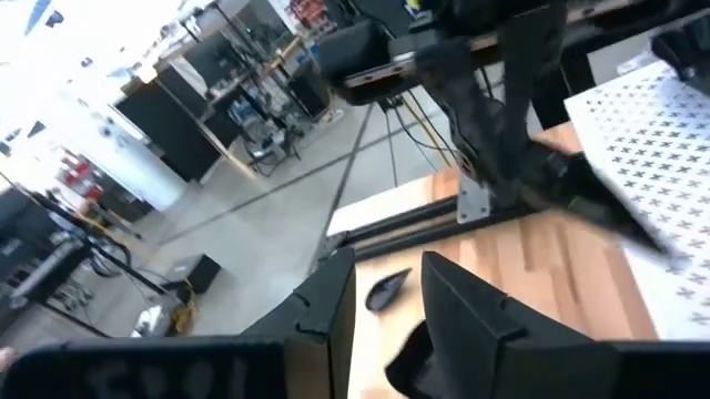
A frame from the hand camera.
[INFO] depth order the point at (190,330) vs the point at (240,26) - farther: the point at (240,26)
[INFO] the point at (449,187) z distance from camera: 64 cm
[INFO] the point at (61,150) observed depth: 446 cm
